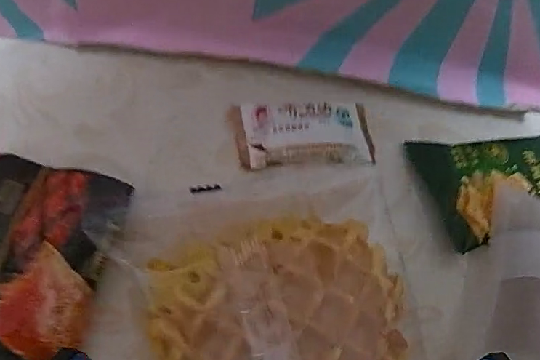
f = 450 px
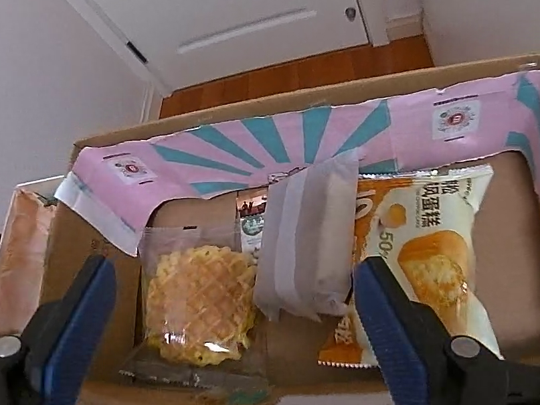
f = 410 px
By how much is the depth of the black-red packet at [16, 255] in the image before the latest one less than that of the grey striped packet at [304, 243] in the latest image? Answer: 3.7 in
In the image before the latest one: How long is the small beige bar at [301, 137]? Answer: around 2.2 in
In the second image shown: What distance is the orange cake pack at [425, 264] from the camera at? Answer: around 7.5 in
